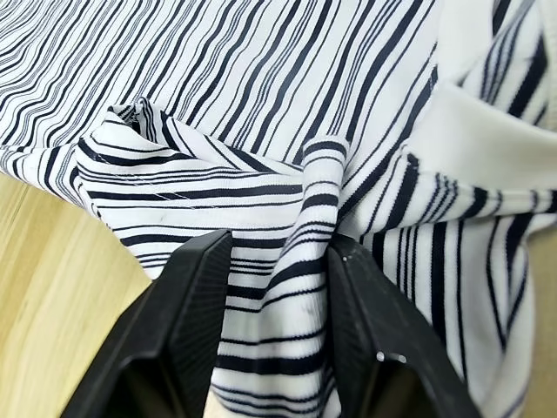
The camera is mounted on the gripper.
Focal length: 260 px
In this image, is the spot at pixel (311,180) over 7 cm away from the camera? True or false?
true
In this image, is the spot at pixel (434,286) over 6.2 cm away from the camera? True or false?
true
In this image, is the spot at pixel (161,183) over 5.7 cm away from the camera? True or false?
true
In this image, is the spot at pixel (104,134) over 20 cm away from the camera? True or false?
false
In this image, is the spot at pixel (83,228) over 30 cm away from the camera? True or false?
false
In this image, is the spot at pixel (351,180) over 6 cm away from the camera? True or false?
true
